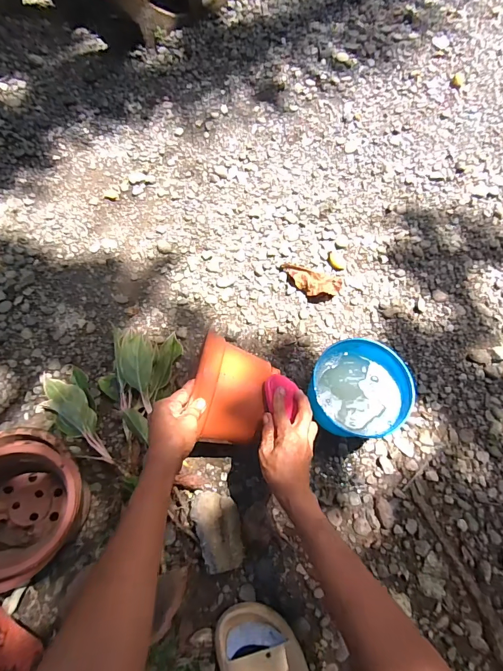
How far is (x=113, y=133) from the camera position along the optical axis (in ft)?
3.381

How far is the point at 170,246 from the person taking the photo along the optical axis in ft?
2.818

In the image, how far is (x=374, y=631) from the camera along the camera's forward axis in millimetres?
339

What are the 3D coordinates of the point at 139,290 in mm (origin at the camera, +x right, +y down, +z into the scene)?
(-247, -99, 805)

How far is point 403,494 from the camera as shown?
24.51 inches

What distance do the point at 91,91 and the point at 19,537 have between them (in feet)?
3.876

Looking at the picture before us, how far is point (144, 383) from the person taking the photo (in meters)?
0.658

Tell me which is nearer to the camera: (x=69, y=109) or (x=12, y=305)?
(x=12, y=305)

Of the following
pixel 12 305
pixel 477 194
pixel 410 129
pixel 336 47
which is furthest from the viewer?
pixel 336 47

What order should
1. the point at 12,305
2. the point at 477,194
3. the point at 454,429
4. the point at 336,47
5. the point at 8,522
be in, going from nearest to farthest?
the point at 8,522, the point at 454,429, the point at 12,305, the point at 477,194, the point at 336,47

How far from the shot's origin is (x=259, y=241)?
0.865 m

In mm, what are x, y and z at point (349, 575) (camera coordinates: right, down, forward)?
(101, 246, 373)

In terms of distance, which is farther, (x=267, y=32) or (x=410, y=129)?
(x=267, y=32)

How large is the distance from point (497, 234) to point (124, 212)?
91.3 centimetres

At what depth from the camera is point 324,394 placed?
619 mm

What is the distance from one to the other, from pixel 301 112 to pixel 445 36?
0.633 metres

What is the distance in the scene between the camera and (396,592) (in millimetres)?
562

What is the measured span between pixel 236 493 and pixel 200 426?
173 millimetres

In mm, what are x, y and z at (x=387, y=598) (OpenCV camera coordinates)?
(132, 256, 354)

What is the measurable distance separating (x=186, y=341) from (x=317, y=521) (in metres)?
0.438

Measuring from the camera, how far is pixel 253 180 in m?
0.954

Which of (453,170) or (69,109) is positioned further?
(69,109)

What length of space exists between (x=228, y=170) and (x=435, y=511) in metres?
0.897
